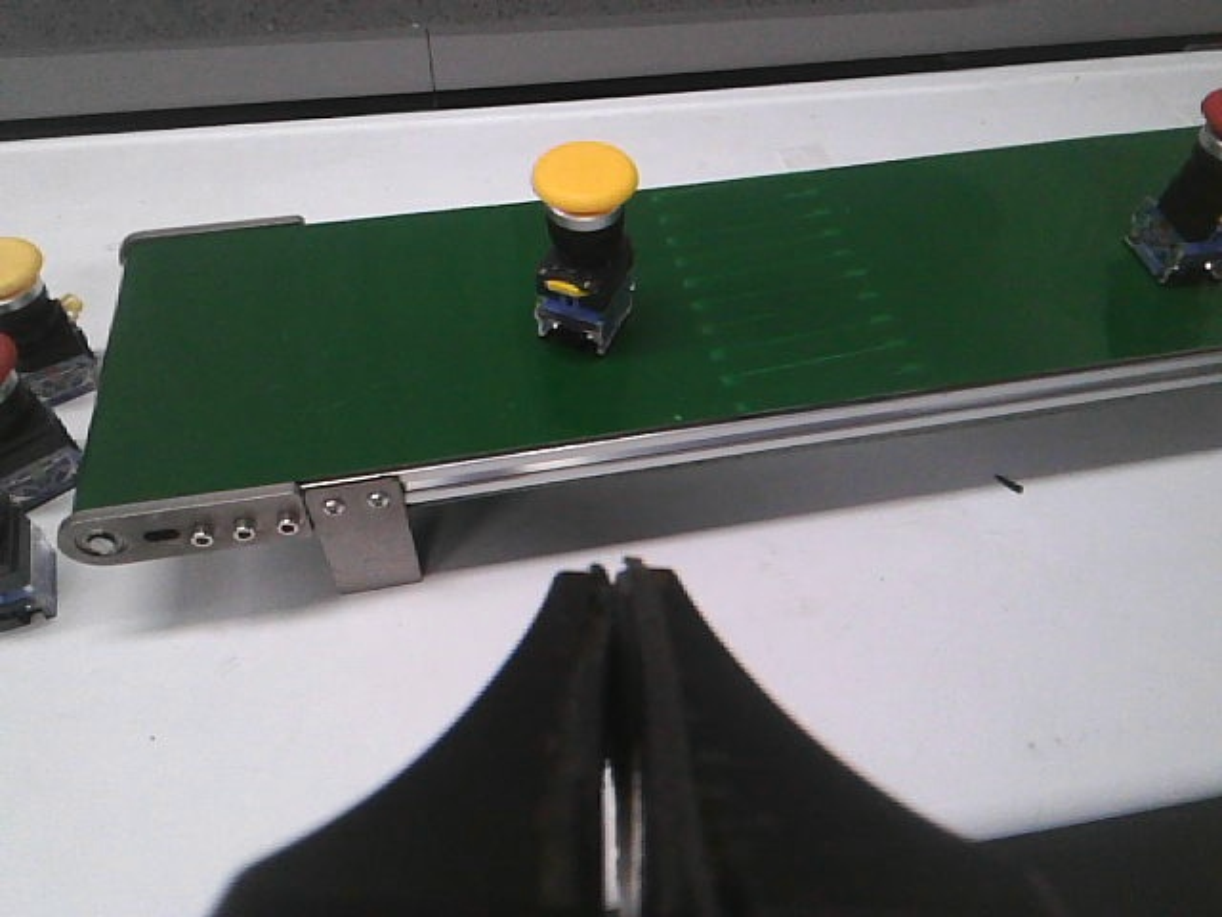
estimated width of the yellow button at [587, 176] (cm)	4
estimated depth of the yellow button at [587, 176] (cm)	33
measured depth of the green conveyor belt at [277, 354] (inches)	15
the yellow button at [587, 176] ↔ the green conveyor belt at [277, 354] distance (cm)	14
